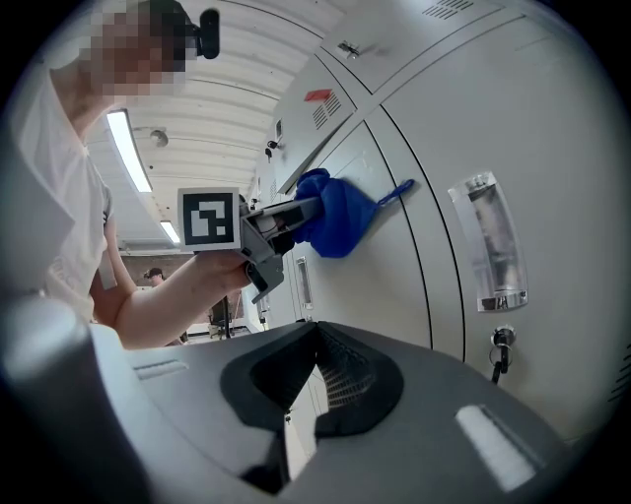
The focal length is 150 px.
From the viewpoint of this photo, the spot at (208, 333) is 347.5 cm away.
The distance from the camera to the spot at (265, 286) is 19.9 cm.
The 3D distance between the spot at (364, 157) and the spot at (234, 140) comes to 205.7 cm.
The distance from the spot at (397, 169) to the spot at (311, 293) is 24.3 cm.
Straight-line distance, the spot at (382, 188) to the spot at (208, 333): 531.3 cm.
